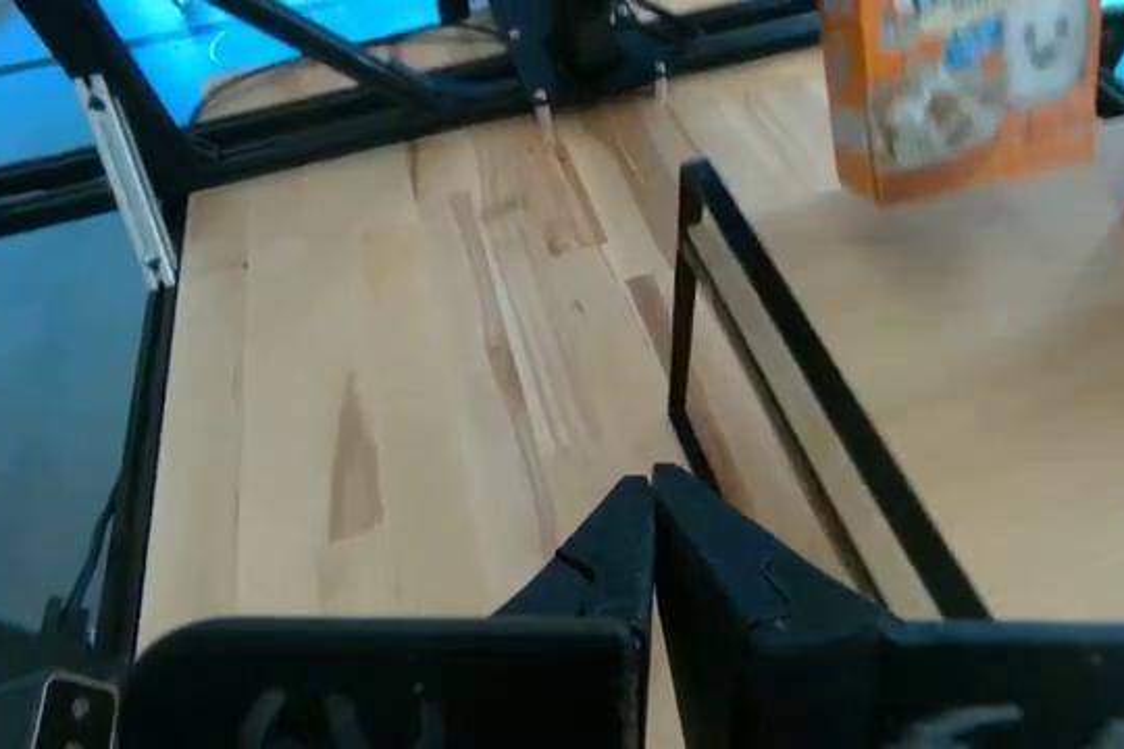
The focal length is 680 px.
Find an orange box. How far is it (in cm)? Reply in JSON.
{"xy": [960, 75], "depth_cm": 24.1}
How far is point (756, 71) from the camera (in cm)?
60.5
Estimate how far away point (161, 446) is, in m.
0.42
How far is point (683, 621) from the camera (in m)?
0.08
